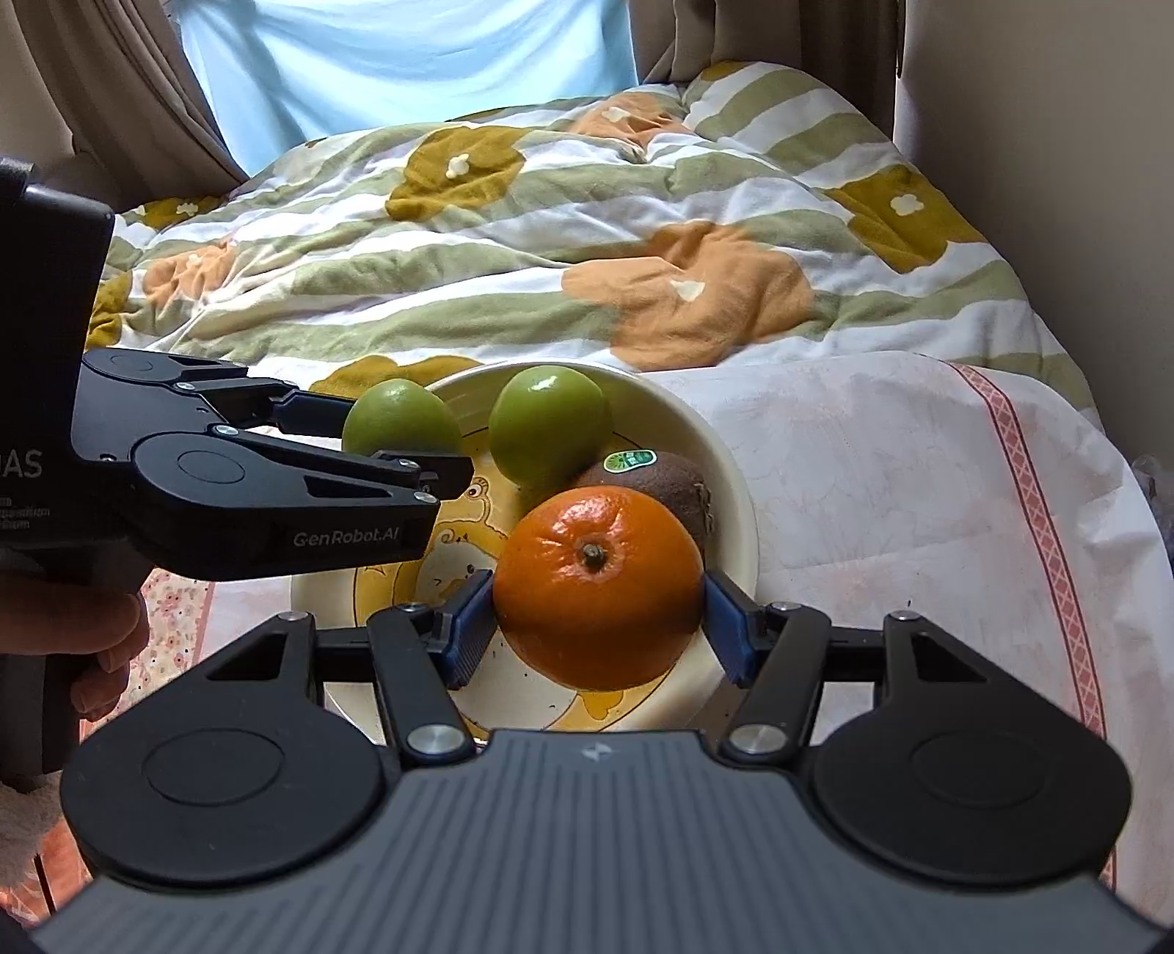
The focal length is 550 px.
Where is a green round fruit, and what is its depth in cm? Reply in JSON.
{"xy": [552, 415], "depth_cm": 22.9}
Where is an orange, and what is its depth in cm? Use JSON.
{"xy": [596, 581], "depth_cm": 11.7}
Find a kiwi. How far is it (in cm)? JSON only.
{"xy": [662, 475], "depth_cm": 20.8}
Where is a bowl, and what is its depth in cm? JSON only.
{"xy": [503, 693], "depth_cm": 20.6}
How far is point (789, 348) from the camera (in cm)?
54.5
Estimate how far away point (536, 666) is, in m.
0.123
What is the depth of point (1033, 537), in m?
0.209
